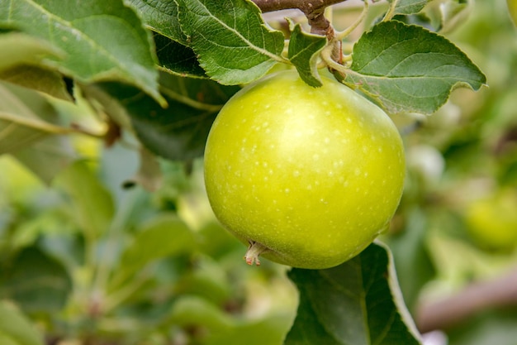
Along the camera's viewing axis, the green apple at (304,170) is 32.5 centimetres out.
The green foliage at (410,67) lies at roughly 33.8 centimetres from the camera.
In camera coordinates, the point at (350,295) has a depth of 41.4 centimetres.
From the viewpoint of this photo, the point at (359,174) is 33.0 centimetres away.
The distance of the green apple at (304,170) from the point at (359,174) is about 2.1 centimetres.
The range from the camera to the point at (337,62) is 35.4 centimetres.
